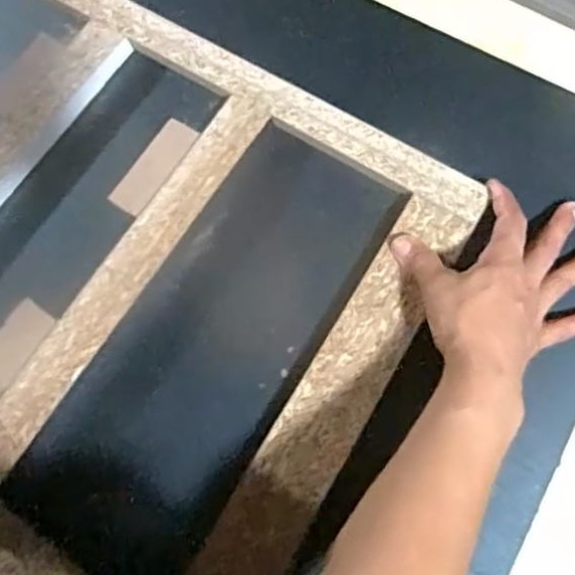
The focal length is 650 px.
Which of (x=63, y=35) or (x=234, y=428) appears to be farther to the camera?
(x=63, y=35)

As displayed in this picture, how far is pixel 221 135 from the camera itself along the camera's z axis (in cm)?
49.5

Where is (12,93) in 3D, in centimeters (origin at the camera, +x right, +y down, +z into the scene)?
(-22.6, -16.3, 53.7)

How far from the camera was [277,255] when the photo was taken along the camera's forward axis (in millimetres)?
495

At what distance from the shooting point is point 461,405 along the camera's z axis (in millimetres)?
361

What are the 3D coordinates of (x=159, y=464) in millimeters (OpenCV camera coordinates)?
(-81, 111, 469)

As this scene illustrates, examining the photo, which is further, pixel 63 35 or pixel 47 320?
pixel 63 35

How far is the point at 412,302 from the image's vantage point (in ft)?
1.448

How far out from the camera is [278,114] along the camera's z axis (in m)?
0.493

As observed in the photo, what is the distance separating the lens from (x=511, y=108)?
1.598 feet

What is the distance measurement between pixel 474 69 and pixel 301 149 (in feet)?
0.530

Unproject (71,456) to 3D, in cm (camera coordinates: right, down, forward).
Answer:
(-13.8, 10.5, 47.2)

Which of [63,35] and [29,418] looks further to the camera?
[63,35]

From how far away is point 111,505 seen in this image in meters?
0.462

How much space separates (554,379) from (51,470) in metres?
0.337

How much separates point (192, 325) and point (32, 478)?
13.5 cm

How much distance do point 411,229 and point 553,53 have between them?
0.219 metres

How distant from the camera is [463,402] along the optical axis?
14.26 inches

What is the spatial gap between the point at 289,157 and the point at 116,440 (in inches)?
9.09

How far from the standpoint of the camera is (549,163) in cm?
47.3

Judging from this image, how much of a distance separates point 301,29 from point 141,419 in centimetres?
34.2
